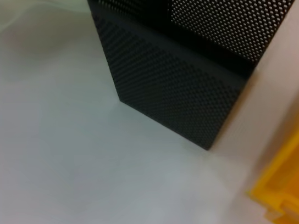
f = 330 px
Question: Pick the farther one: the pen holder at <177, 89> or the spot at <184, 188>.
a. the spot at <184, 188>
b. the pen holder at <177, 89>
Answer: a

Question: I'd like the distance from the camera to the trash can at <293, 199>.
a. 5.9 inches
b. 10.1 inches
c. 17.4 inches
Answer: a

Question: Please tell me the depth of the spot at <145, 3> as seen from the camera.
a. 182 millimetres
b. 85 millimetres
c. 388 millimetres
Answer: a

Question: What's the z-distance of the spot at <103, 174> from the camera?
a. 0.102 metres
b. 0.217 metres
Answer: b

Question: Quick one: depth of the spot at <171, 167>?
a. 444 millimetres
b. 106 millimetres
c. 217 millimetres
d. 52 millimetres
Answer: c

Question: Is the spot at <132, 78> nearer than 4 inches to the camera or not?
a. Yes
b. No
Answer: b

